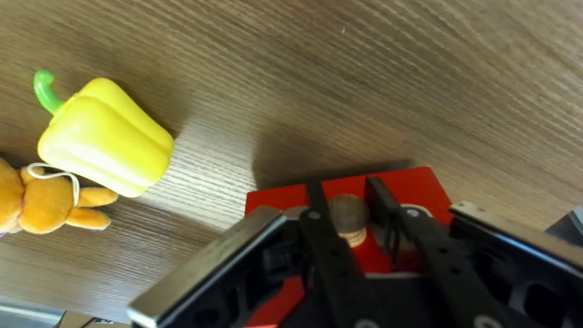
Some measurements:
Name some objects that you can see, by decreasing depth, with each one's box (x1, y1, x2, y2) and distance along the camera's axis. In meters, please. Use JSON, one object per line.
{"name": "orange plush toy", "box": [0, 158, 118, 234], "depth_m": 0.196}
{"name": "yellow toy bell pepper", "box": [34, 71, 174, 197], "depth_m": 0.163}

